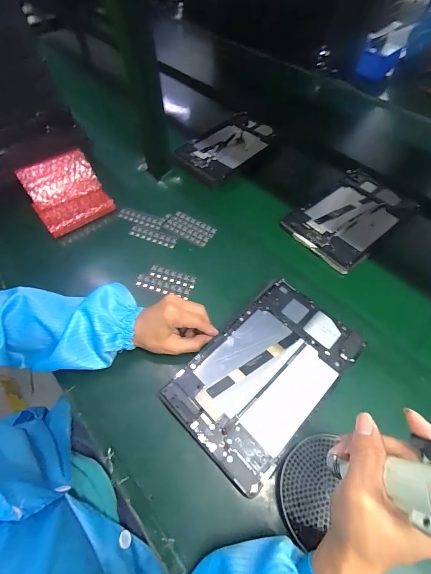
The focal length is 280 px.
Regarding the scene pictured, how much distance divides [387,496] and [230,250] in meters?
0.394

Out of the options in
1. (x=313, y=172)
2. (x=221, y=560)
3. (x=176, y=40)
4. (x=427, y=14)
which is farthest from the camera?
(x=176, y=40)

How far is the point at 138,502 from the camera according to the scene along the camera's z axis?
30.0cm

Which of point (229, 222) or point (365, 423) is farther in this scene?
point (229, 222)

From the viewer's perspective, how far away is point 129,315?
370 mm

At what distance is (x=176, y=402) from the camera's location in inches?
13.09

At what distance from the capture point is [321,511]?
0.291m

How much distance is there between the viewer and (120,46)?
128.5 cm

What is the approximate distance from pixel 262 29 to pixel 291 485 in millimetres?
1505

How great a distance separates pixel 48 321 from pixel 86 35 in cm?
155.9

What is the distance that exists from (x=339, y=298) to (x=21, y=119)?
65.3 centimetres

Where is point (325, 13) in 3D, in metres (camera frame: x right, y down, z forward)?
(0.385, -0.961, 0.966)

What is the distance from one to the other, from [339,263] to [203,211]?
0.905 ft

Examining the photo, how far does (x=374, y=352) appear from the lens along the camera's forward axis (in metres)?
0.393

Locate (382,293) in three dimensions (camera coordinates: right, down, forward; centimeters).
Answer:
(27.1, 1.1, 44.7)

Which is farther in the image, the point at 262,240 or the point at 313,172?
the point at 313,172

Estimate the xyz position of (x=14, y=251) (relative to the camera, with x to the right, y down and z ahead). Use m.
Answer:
(-0.412, -0.073, 0.566)

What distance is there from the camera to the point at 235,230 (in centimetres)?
54.3

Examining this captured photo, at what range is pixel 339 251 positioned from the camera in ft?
1.571

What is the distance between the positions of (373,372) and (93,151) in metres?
0.665

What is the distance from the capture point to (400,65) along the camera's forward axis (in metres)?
0.994

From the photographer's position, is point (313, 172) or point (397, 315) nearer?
point (397, 315)

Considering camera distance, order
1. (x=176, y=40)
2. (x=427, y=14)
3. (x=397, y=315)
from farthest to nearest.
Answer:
(x=176, y=40) → (x=427, y=14) → (x=397, y=315)
